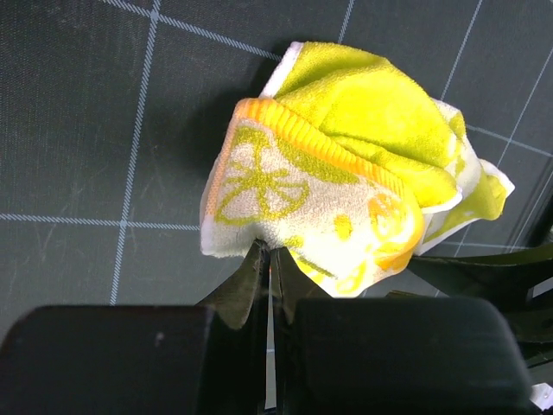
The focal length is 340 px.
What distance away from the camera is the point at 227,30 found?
0.579 ft

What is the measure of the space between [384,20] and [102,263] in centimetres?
22.7

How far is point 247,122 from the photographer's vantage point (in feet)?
0.519

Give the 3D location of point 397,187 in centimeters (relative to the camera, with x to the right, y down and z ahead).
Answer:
(6.4, -1.2, 18.1)

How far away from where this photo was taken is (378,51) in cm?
22.0

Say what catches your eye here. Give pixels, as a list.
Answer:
- yellow towel (346,147)

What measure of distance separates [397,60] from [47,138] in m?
0.214

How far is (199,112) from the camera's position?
18.6 cm

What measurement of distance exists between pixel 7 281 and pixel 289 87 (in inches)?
7.11

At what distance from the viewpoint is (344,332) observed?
32 millimetres

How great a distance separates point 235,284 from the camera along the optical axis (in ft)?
0.311

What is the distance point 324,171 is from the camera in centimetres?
15.9

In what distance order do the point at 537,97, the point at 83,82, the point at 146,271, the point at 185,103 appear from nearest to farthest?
the point at 83,82 → the point at 185,103 → the point at 146,271 → the point at 537,97

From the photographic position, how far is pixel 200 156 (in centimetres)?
19.5

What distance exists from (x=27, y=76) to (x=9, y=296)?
0.375 ft

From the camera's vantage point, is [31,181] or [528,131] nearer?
[31,181]

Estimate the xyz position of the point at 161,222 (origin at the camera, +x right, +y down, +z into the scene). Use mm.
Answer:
(-69, 8, 200)

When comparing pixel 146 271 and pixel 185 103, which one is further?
pixel 146 271
